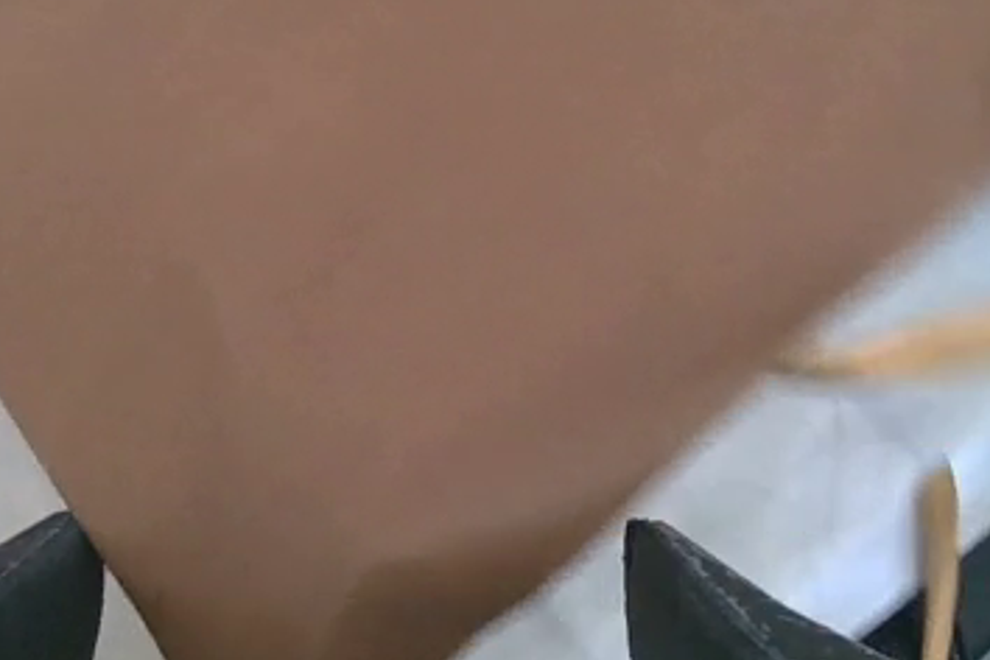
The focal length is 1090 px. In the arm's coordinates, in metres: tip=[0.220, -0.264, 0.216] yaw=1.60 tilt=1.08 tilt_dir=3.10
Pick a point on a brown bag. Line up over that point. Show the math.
Brown bag: at (376, 93)
Spot straight below the gripper: (360, 541)
Gap right in the picture ≈ 0.000 m
Gap up in the picture ≈ 0.060 m
Picture right, in the arm's axes = (cos(yaw), sin(yaw)) = (cos(1.60), sin(1.60)) = (-0.029, 1.000)
Picture up, in the arm's axes = (-sin(yaw), cos(yaw)) = (-1.000, -0.029)
Move = gap right · picture right + gap up · picture up = 0.000 · (-0.029, 1.000) + 0.060 · (-1.000, -0.029) = (-0.060, -0.002) m
Goal = tip + move = (0.220, -0.264) + (-0.060, -0.002) = (0.160, -0.266) m
Length of the move = √((-0.060)² + (-0.002)²) = 0.060 m
Lined up to begin with (within 0.02 m)? 0.060 ≥ 0.02, so no
